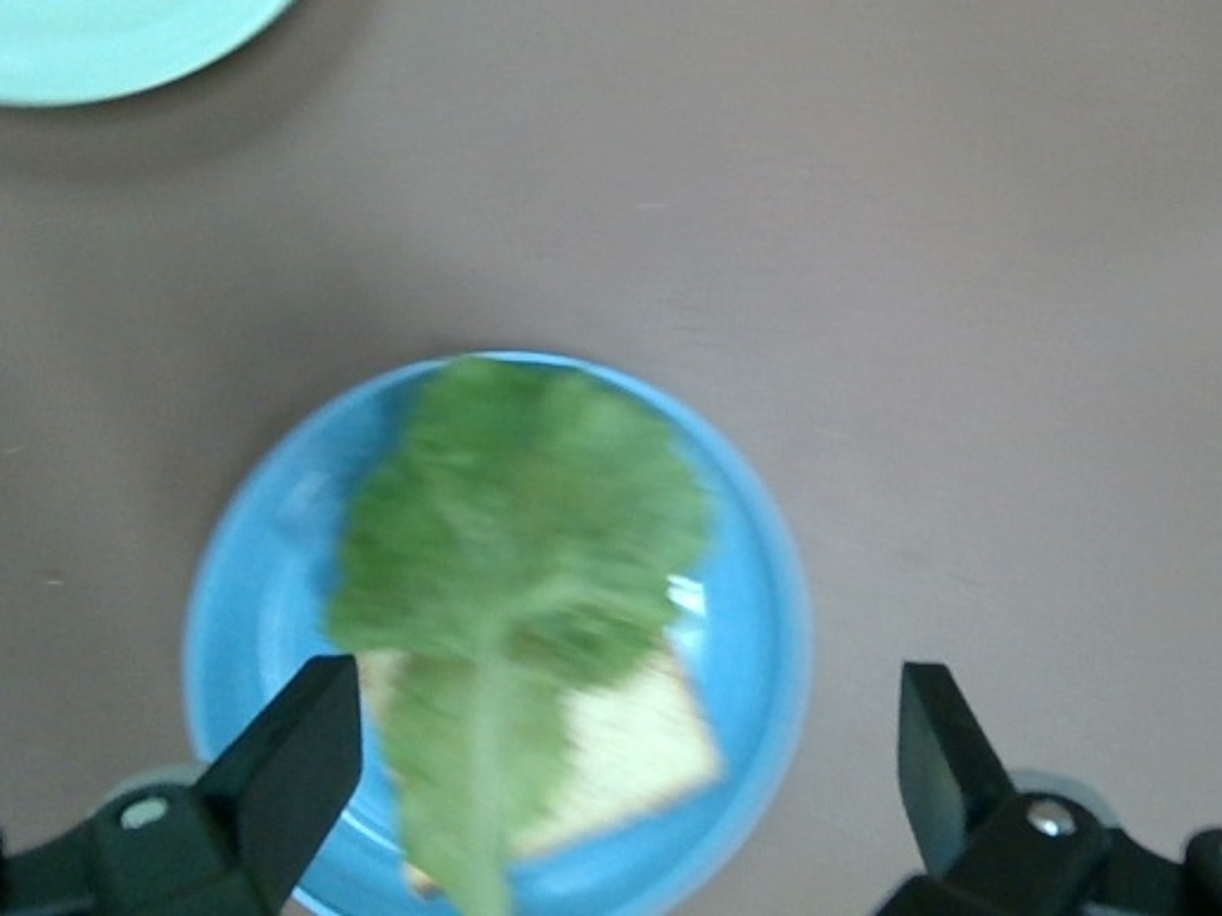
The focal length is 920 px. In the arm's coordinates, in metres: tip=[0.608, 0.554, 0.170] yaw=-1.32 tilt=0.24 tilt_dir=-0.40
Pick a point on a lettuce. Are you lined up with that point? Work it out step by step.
Lettuce: at (520, 530)
Going straight down, the gripper lands at: (599, 566)
Error right in the image: about -0.026 m
Error up in the image: about 0.013 m
Image right, in the arm's axes = (cos(yaw), sin(yaw)) = (cos(-1.32), sin(-1.32)) = (0.248, -0.969)
Image up, in the arm's axes = (-sin(yaw), cos(yaw)) = (0.969, 0.248)
Move = error right * image right + error up * image up = -0.026 * (0.248, -0.969) + 0.013 * (0.969, 0.248) = (0.006, 0.028) m
Target = tip + move = (0.608, 0.554) + (0.006, 0.028) = (0.614, 0.582) m
Distance to move = sqrt(0.006^2 + 0.028^2) = 0.029 m
Lined up (within 0.02 m)? 0.029 >= 0.02, so no
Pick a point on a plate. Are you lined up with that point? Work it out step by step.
Plate: at (262, 589)
Going straight down, the gripper lands at: (599, 566)
Error right in the image: about -0.109 m
Error up in the image: about -0.006 m
Image right, in the arm's axes = (cos(yaw), sin(yaw)) = (cos(-1.32), sin(-1.32)) = (0.248, -0.969)
Image up, in the arm's axes = (-sin(yaw), cos(yaw)) = (0.969, 0.248)
Move = error right * image right + error up * image up = -0.109 * (0.248, -0.969) + (-0.006) * (0.969, 0.248) = (-0.033, 0.104) m
Target = tip + move = (0.608, 0.554) + (-0.033, 0.104) = (0.575, 0.658) m
Distance to move = sqrt((-0.033)^2 + 0.104^2) = 0.109 m
Lined up (within 0.02 m)? 0.109 >= 0.02, so no
